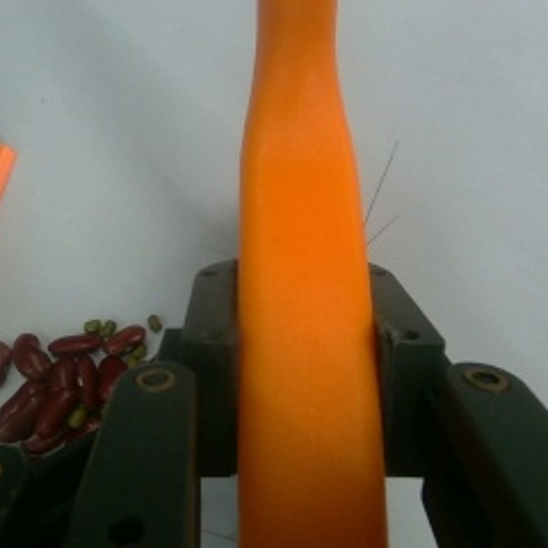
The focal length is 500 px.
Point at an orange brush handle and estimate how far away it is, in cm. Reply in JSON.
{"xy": [311, 457], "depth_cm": 7.4}
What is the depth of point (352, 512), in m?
0.071
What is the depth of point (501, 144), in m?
0.179
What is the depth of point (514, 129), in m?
0.182
